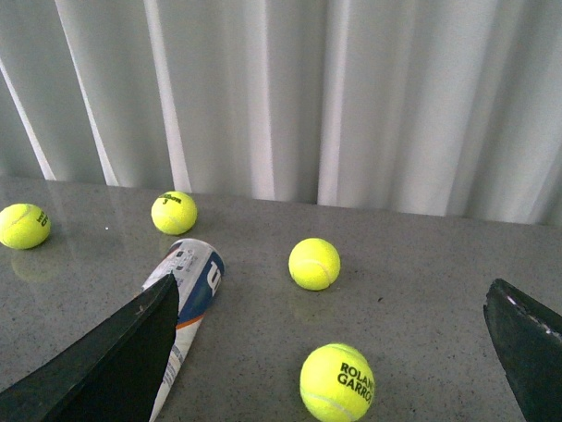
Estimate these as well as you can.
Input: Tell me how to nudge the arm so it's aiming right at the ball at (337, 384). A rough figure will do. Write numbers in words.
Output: One inch to the right / eight inches down
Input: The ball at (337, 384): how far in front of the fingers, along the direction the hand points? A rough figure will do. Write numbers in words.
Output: Four inches
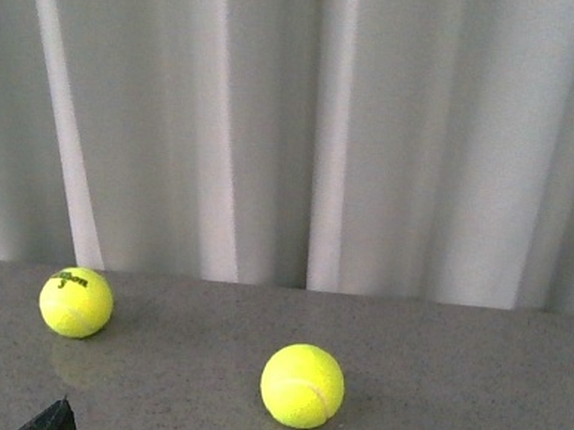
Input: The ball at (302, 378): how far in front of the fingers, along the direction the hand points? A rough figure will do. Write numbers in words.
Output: Eleven inches
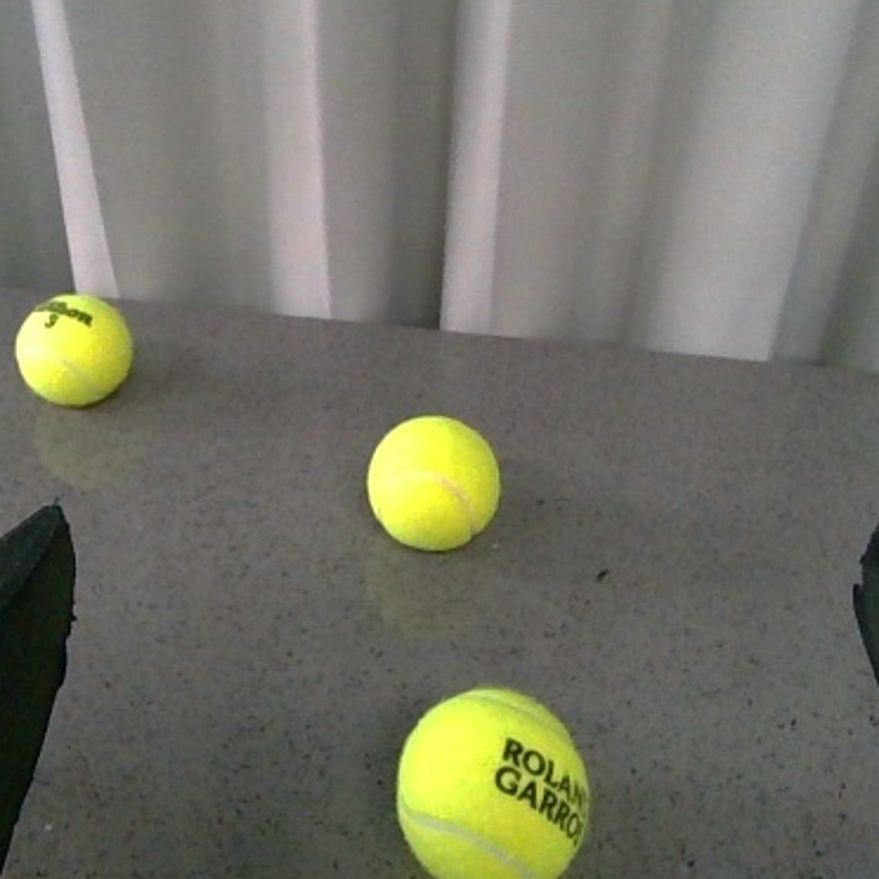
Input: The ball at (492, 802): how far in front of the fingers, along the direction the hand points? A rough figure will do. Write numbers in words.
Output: Four inches
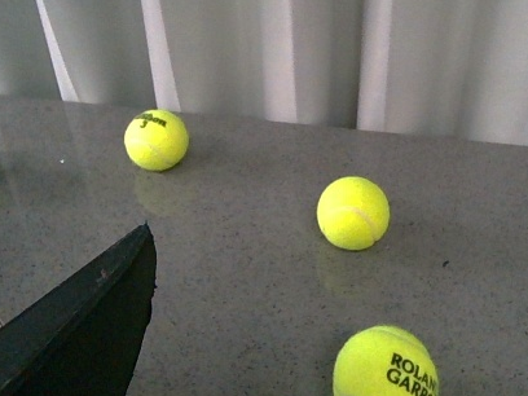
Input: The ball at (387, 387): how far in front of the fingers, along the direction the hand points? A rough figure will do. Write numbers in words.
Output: Four inches
